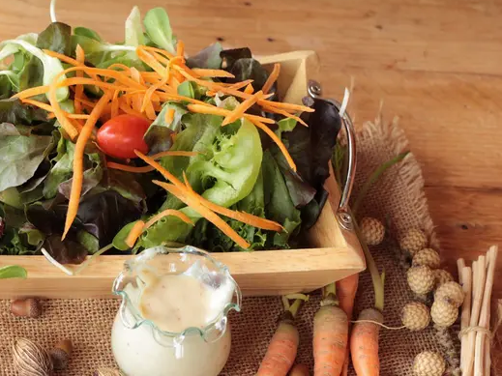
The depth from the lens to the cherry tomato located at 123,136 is 55.9 cm.
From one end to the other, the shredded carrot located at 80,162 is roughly 7.2 cm.
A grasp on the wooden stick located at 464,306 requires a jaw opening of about 0.5 cm.
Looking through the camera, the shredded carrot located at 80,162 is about 55.0 cm away.
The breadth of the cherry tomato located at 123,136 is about 2.1 cm.
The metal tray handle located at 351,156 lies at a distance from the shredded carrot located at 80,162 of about 14.2 cm.
